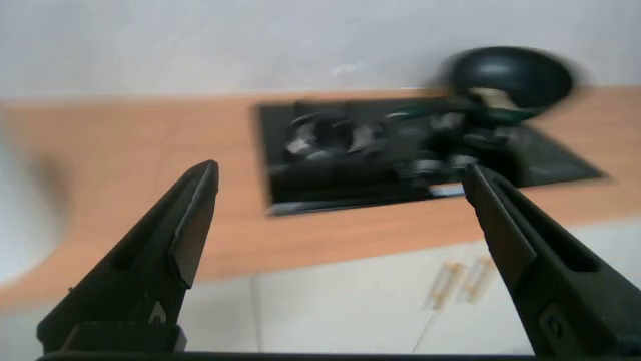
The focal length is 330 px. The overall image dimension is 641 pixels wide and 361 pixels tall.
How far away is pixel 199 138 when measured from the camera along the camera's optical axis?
2.280 feet

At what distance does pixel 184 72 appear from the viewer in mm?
852

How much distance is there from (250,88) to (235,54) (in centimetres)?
9.9

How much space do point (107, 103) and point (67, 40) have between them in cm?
15.5

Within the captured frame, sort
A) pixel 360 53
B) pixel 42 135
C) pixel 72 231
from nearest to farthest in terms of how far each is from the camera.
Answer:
pixel 72 231 → pixel 42 135 → pixel 360 53

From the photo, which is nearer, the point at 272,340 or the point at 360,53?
the point at 272,340

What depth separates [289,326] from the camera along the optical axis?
2.201ft

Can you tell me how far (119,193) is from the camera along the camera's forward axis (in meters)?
0.552

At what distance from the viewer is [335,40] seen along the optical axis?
89.6cm

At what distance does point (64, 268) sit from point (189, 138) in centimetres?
33.6

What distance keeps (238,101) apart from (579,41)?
1.119 m

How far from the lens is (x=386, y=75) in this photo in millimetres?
1007

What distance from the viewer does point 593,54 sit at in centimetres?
111.9

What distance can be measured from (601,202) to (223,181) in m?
0.747

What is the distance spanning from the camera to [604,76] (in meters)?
1.205

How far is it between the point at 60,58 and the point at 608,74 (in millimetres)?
1743

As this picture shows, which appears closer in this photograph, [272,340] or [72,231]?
[72,231]

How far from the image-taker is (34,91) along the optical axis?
795mm

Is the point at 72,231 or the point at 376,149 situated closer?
the point at 72,231

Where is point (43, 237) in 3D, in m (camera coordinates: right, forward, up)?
(-0.390, 0.461, -0.081)

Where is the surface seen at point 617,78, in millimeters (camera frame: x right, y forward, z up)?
(1124, 1221, 380)

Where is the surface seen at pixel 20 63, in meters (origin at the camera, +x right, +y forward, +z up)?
(-0.687, 0.750, 0.268)

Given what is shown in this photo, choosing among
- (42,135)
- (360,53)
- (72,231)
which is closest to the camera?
(72,231)
